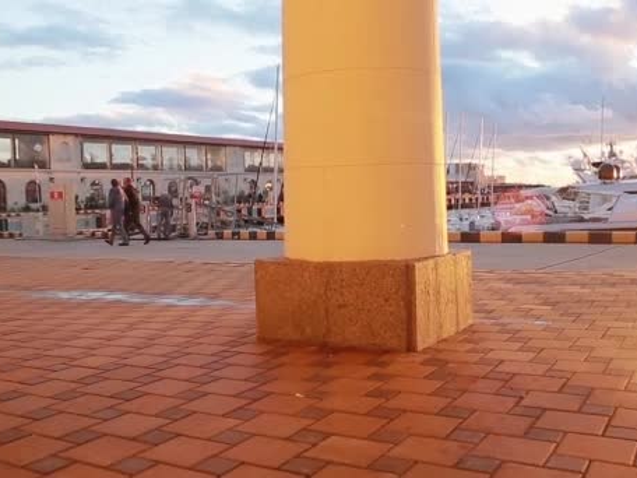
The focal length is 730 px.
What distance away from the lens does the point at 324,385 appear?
11.6 feet

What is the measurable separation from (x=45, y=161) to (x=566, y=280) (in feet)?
134

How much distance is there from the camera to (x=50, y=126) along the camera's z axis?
4332cm

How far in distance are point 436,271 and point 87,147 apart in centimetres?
4422

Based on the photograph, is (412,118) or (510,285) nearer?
(412,118)

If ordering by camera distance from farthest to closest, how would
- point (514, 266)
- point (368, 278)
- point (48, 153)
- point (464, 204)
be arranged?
1. point (464, 204)
2. point (48, 153)
3. point (514, 266)
4. point (368, 278)

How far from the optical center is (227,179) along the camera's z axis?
157ft

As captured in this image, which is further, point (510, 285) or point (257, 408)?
point (510, 285)

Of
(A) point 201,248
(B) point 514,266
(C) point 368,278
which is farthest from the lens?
(A) point 201,248

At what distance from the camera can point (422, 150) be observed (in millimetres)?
4254

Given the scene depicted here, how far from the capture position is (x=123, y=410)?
127 inches

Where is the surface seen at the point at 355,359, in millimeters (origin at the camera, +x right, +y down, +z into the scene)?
(204, 663, 3999)

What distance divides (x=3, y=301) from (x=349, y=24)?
14.9 feet

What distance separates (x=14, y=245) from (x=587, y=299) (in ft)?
50.9

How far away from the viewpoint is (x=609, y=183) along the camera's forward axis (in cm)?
2034

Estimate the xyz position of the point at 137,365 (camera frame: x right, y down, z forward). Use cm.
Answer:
(-100, 70, 408)

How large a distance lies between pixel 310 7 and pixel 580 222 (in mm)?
17581

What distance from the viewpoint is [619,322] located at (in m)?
4.91

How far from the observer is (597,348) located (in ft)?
13.5

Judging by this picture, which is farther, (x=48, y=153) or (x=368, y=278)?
(x=48, y=153)

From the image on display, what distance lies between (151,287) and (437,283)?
4.17 meters

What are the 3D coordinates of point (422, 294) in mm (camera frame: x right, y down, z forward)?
(596, 316, 4161)

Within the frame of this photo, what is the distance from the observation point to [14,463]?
2649 millimetres
